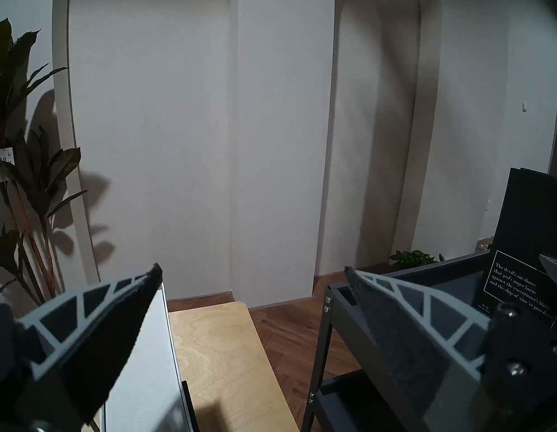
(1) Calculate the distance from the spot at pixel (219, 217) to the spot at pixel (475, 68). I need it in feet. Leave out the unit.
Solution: 6.6
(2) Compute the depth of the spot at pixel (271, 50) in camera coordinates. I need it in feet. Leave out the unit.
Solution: 3.9
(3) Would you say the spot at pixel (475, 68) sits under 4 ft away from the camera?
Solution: nope
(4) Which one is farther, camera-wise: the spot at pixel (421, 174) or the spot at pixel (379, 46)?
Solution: spot at pixel (421, 174)
